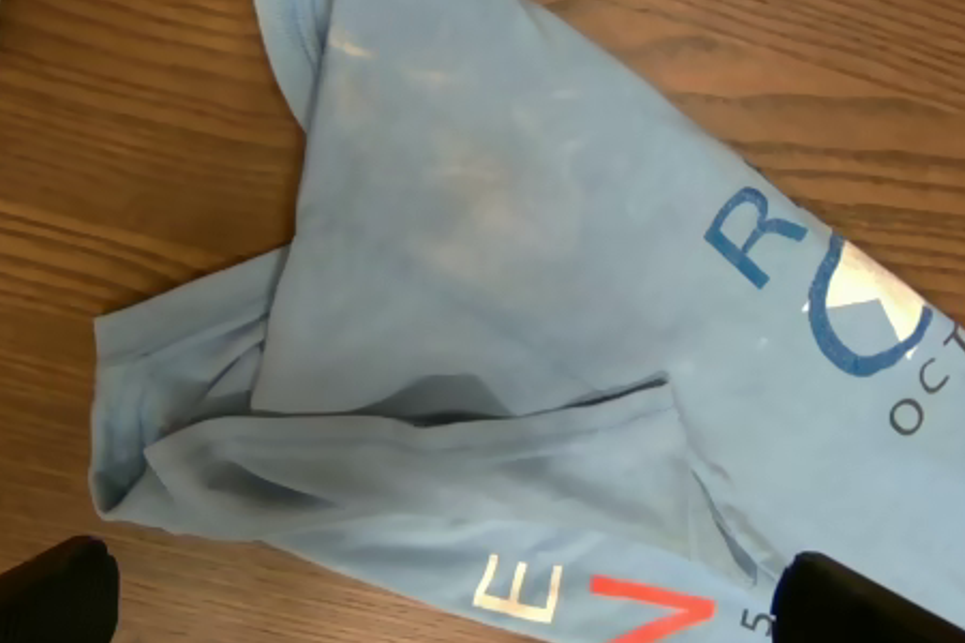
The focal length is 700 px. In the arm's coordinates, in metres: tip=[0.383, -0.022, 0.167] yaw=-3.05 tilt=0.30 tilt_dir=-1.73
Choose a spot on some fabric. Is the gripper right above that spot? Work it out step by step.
Fabric: at (565, 369)
Where the gripper would land: (413, 345)
Offset right in the image ~ 0.057 m
Offset up in the image ~ -0.009 m
Image right, in the arm's axes = (cos(yaw), sin(yaw)) = (cos(-3.05), sin(-3.05)) = (-0.996, -0.091)
Image up, in the arm's axes = (-sin(yaw), cos(yaw)) = (0.091, -0.996)
Move = offset right * image right + offset up * image up = 0.057 * (-0.996, -0.091) + (-0.009) * (0.091, -0.996) = (-0.058, 0.004) m
Goal = tip + move = (0.383, -0.022) + (-0.058, 0.004) = (0.325, -0.018) m
Length of the move = sqrt((-0.058)**2 + 0.004**2) = 0.058 m
Lined up (within 0.02 m)? 0.058 >= 0.02, so no
